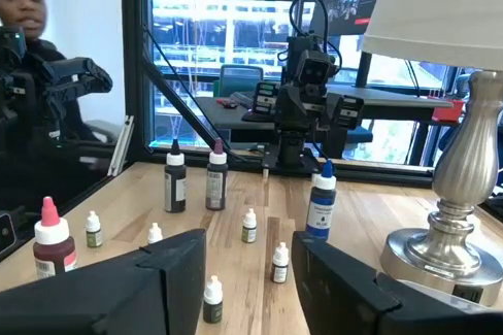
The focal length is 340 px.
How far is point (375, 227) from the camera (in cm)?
53.4
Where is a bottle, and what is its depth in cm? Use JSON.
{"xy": [54, 247], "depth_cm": 29.6}
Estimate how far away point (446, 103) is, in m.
1.067
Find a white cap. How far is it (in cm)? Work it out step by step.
Position in the image: (213, 287)
Endpoints: (213, 275), (213, 304)
Size in the image = 304 - 275 = 29 px
Physical size ≈ 2.6 cm
Depth = focal length * physical size / size in the image = 340 * 2.6 / 29 = 30.5 cm
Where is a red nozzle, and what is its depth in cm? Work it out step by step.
Position in the image: (48, 210)
Endpoints: (50, 197), (50, 226)
Size in the image = 226 - 197 = 29 px
Physical size ≈ 2.5 cm
Depth = focal length * physical size / size in the image = 340 * 2.5 / 29 = 29.3 cm
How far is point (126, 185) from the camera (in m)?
0.641
